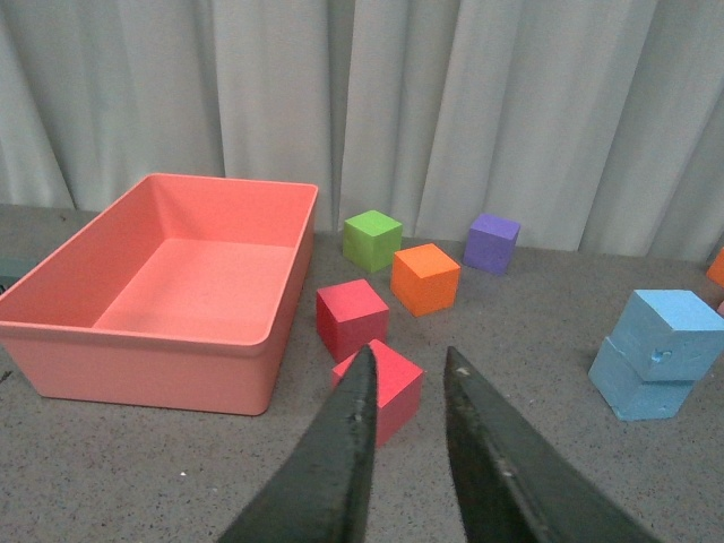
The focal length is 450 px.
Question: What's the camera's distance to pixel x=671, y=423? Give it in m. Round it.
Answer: 0.44 metres

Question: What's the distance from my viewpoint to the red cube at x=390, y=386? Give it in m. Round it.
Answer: 0.39 metres

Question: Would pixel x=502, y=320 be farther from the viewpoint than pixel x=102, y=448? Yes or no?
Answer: yes

